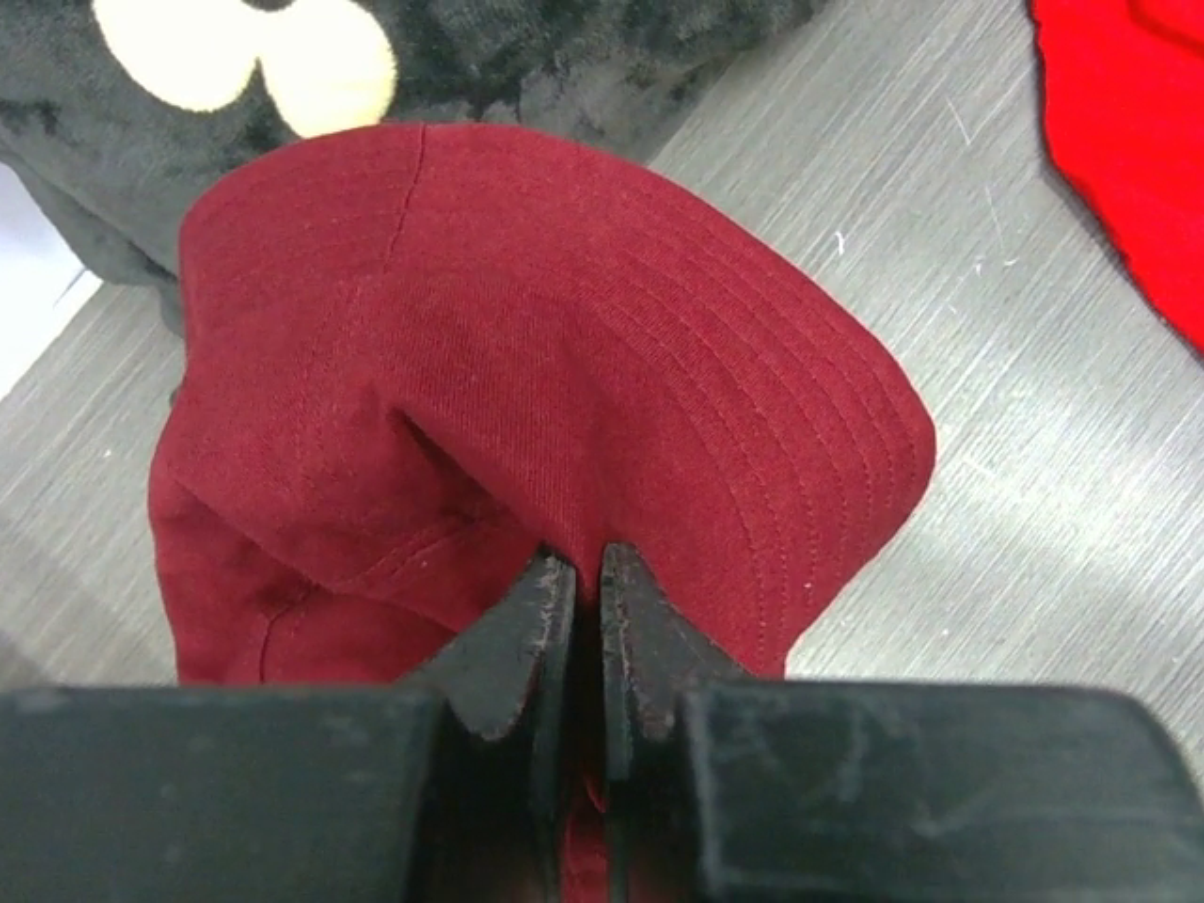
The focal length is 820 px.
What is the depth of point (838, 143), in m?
0.440
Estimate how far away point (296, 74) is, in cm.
25.5
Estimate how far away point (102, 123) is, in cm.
25.7
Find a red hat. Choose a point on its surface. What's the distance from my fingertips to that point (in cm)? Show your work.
Where the fingertips would meet: at (580, 554), depth ≈ 14.9 cm
Red hat: at (520, 362), depth ≈ 14.6 cm
Ahead = object depth - fingertip depth = 14.6 - 14.9 = -0.3 cm
Right of the fingertips ≈ -1.1 cm
Down from the fingertips ≈ -3.5 cm
Straight-line distance = √(ahead² + right² + down²) = √((-0.3)² + (-1.1)² + (-3.5)²) = 3.7 cm
